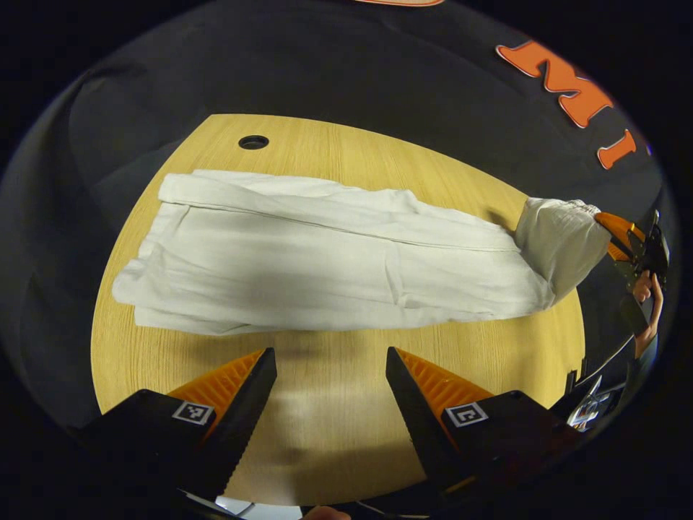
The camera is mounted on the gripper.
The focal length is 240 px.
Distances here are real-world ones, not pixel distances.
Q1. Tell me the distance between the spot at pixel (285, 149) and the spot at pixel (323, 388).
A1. Roughly 341 millimetres.

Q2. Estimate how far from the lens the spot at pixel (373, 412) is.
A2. 164 millimetres.

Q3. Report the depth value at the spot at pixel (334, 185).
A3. That's 272 millimetres.

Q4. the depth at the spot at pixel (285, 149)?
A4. It's roughly 296 millimetres from the lens.

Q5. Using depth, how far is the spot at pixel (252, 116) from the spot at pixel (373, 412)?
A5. It comes to 523 millimetres.

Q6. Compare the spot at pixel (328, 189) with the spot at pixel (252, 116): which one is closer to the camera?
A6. Closer: the spot at pixel (328, 189)

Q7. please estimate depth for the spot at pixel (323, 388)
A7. 165 millimetres.

